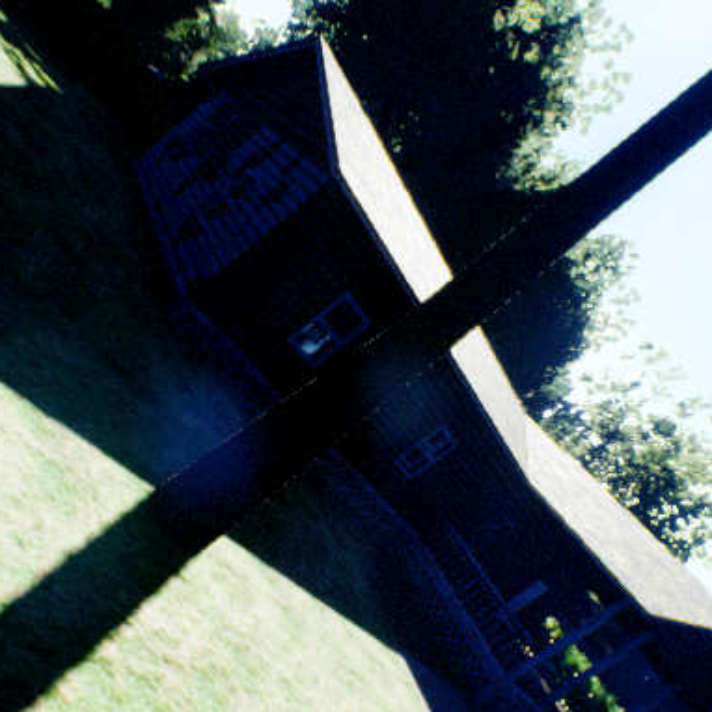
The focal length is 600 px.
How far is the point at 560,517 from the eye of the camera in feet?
48.9

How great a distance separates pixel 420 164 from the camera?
149 ft

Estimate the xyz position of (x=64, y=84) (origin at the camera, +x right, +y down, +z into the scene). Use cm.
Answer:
(-872, -796, 1810)

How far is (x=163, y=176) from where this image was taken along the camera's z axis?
657 inches

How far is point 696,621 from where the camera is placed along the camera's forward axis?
14.0 metres

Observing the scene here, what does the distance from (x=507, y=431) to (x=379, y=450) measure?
11.9ft

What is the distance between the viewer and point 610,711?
3051 centimetres

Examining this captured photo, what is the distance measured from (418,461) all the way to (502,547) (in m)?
4.23

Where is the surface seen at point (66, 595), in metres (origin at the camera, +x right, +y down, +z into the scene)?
(-2.28, 1.89, 4.39)

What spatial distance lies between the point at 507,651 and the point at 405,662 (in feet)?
27.8

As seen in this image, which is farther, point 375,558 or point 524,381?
point 524,381

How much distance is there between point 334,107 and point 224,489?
838 cm

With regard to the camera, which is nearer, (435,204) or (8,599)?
(8,599)

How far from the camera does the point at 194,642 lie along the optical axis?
5476 millimetres

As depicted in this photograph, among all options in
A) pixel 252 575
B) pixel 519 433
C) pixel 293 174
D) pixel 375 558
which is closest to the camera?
pixel 252 575

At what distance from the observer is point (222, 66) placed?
60.4 ft

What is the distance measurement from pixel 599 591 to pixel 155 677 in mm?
19195

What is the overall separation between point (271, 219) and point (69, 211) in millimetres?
3500

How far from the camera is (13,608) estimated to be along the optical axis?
3849 mm

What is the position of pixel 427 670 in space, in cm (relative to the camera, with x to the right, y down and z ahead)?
(154, 679, 1234)

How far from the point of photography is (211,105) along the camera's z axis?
1849 centimetres

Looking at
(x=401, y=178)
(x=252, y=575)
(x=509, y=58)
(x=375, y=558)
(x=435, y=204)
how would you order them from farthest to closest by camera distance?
(x=401, y=178) → (x=435, y=204) → (x=509, y=58) → (x=375, y=558) → (x=252, y=575)

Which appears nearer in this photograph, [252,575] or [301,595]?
[252,575]
